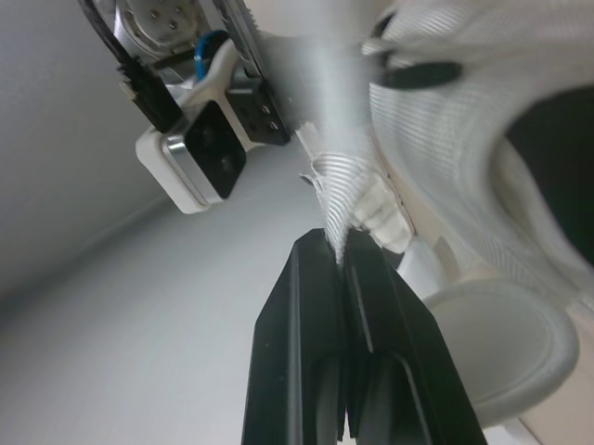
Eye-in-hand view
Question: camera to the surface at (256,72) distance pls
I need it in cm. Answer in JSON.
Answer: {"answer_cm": 19.8}

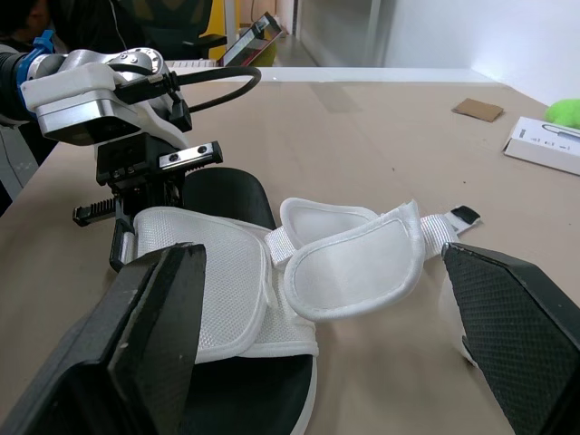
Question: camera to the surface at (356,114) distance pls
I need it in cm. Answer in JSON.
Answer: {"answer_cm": 52.3}

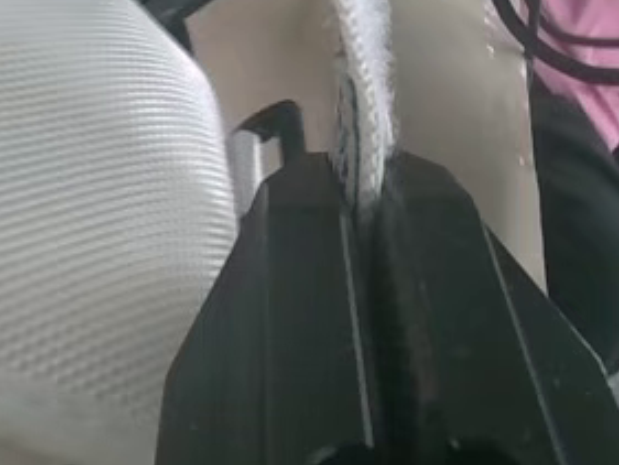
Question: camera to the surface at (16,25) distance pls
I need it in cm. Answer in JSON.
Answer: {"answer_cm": 11.8}

